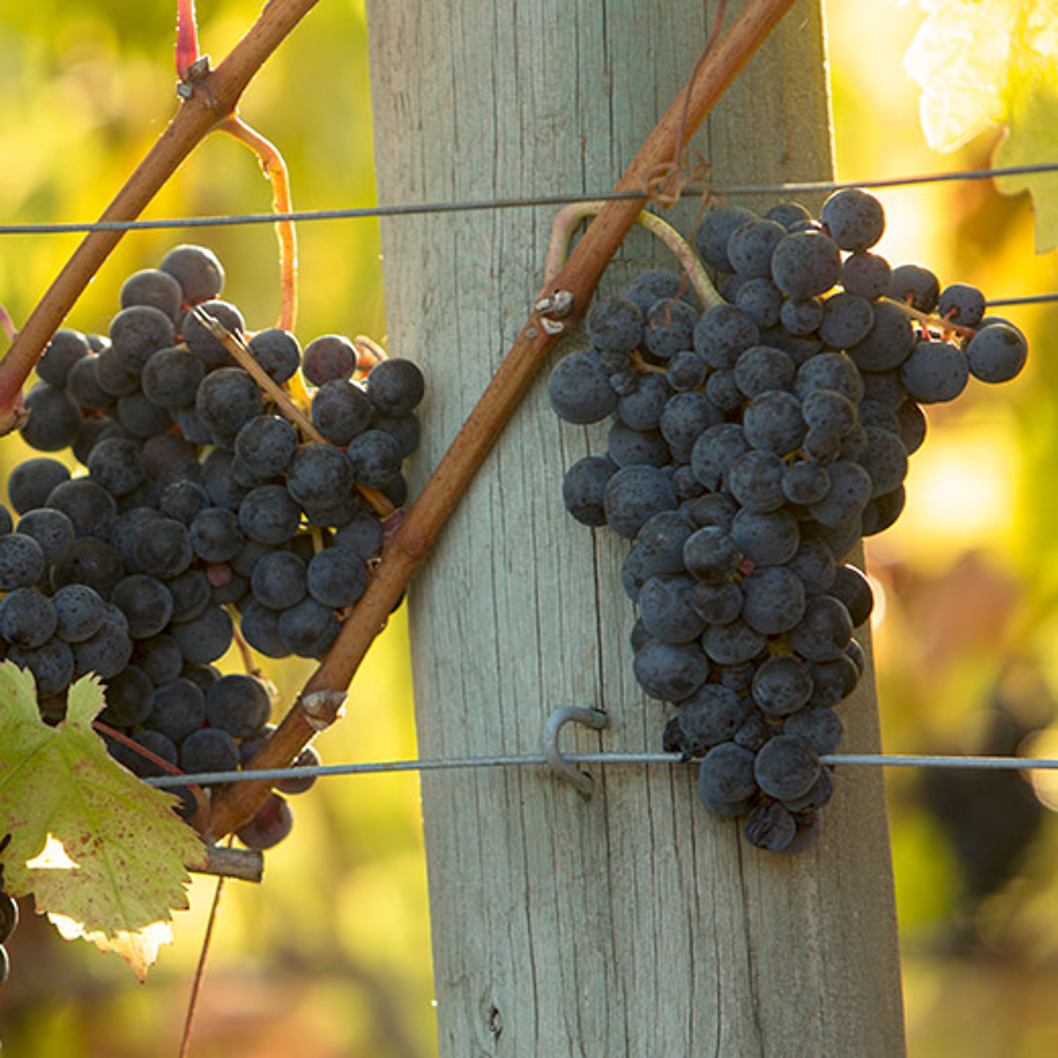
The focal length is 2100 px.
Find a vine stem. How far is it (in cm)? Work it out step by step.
Location: (278, 396)
Endpoints: (196, 306), (390, 514)
Span in the image = √((390 − 196)² + (514 − 306)²) = 284 px
Physical span ≈ 7.3 cm
Depth = focal length × physical span ÷ span in the image = 2100 × 7.3 ÷ 284 = 54.0 cm
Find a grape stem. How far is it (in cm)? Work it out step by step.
Location: (278, 206)
Endpoints: (235, 115), (292, 329)
Span in the image = √((292 − 235)² + (329 − 115)²) = 221 px
Physical span ≈ 6.0 cm
Depth = focal length × physical span ÷ span in the image = 2100 × 6.0 ÷ 221 = 57.0 cm
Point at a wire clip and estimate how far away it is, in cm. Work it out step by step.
Location: (553, 743)
Endpoints: (567, 781), (573, 706)
Span in the image = √((573 − 567)² + (781 − 706)²) = 75 px
Physical span ≈ 1.8 cm
Depth = focal length × physical span ÷ span in the image = 2100 × 1.8 ÷ 75 = 50.4 cm
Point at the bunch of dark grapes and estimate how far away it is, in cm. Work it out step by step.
Location: (765, 478)
Endpoints: (722, 814), (802, 208)
Span in the image = √((802 − 722)² + (814 − 208)²) = 611 px
Physical span ≈ 14.0 cm
Depth = focal length × physical span ÷ span in the image = 2100 × 14.0 ÷ 611 = 48.1 cm
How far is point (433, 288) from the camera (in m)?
0.54
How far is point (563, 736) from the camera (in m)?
0.51
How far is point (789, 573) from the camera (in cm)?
47.2
